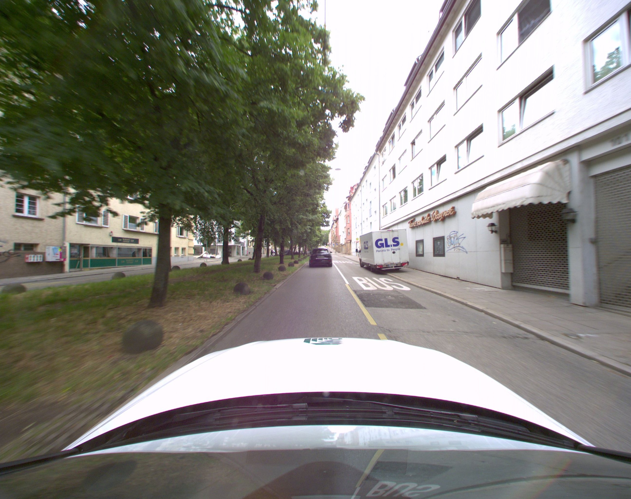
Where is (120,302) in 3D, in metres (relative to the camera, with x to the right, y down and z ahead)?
(-4.61, 1.23, 5.45)

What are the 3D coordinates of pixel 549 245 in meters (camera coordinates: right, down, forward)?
(8.32, -0.10, 8.57)

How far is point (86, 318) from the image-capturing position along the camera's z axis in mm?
4337

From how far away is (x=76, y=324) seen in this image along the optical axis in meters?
3.97

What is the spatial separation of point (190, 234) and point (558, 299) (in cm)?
3638

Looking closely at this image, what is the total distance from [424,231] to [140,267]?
2550 centimetres

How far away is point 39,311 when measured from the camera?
15.3 feet

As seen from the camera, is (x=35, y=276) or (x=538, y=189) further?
(x=35, y=276)

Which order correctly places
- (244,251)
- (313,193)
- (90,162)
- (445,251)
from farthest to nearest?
(244,251), (445,251), (313,193), (90,162)

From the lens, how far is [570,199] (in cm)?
614

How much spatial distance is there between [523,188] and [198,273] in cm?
1362

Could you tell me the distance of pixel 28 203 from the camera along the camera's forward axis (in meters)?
14.9

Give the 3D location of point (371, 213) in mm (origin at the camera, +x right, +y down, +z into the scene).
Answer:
(7073, -4670, 32349)

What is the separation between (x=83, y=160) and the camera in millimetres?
2814

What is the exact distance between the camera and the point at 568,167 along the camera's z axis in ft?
20.2

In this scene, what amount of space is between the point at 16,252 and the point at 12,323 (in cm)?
1690

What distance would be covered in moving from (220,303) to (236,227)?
1985 mm

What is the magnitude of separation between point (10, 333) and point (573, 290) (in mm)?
11497

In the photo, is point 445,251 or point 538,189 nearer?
point 538,189

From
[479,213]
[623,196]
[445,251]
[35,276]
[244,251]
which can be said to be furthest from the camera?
[244,251]

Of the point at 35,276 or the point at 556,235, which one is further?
the point at 35,276

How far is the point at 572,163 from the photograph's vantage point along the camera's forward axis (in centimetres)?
611

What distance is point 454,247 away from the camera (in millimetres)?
11549
